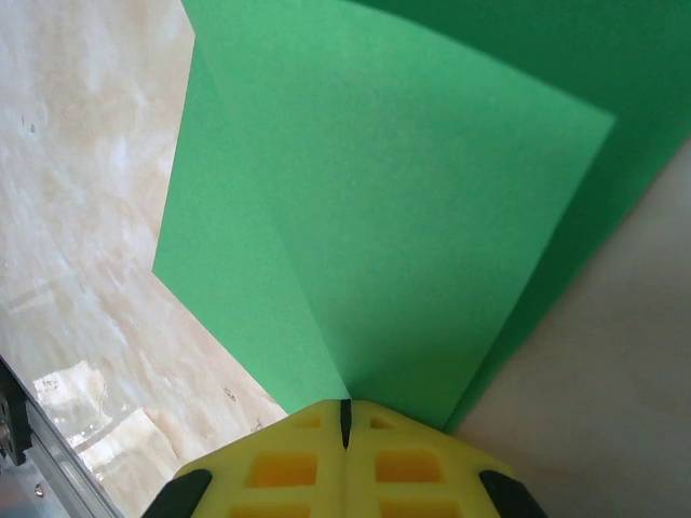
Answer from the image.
How far is the surface at (42,437) from the surface at (346,345)?
a: 16.8 cm
b: 50.6 cm
c: 29.2 cm
Answer: c: 29.2 cm
Depth estimate for the surface at (42,437), please.
a: 27.8 cm
b: 6.7 cm
c: 13.6 cm
Answer: a: 27.8 cm
Tell me the distance between the surface at (215,96) and the surface at (612,66).
a: 14.9 cm
b: 8.0 cm
Answer: b: 8.0 cm
What's the camera depth reading for the surface at (349,314)?
a: 3.0 cm
b: 1.7 cm
c: 8.8 cm
d: 5.1 cm
Answer: c: 8.8 cm
